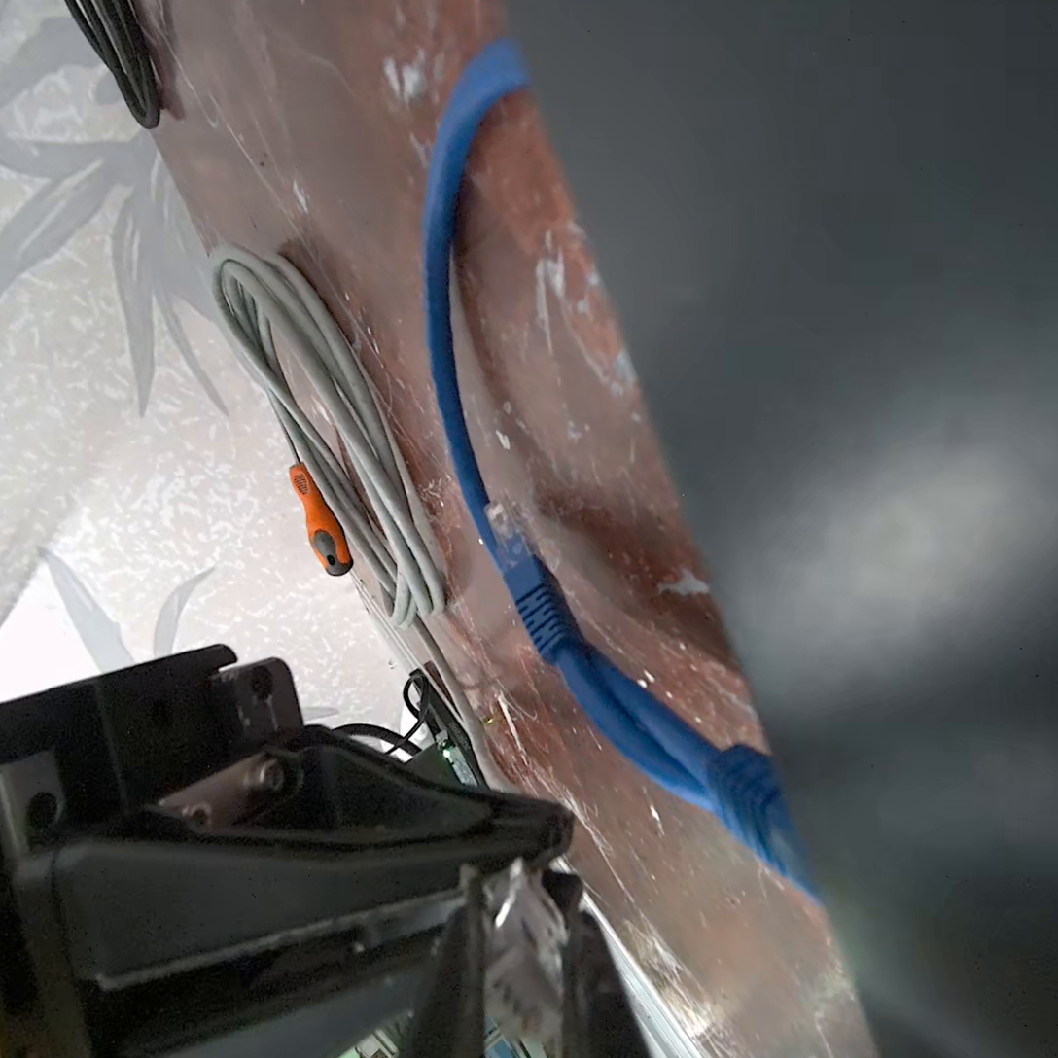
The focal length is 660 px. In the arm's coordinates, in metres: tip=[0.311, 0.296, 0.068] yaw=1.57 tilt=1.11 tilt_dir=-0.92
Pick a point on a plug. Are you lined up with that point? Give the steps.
Plug: at (522, 959)
Spot straight below the gripper: (516, 932)
Error right in the picture ≈ 0.003 m
Error up in the picture ≈ -0.003 m
Picture right, in the arm's axes = (cos(yaw), sin(yaw)) = (cos(1.57), sin(1.57)) = (0.001, 1.000)
Picture up, in the arm's axes = (-sin(yaw), cos(yaw)) = (-1.000, 0.001)
Move = error right × picture right + error up × picture up = 0.003 × (0.001, 1.000) + (-0.003) × (-1.000, 0.001) = (0.003, 0.003) m
Goal = tip + move = (0.311, 0.296) + (0.003, 0.003) = (0.314, 0.299) m
Distance to move = √(0.003² + 0.003²) = 0.004 m
Lined up (within 0.02 m)? 0.004 < 0.02, so yes
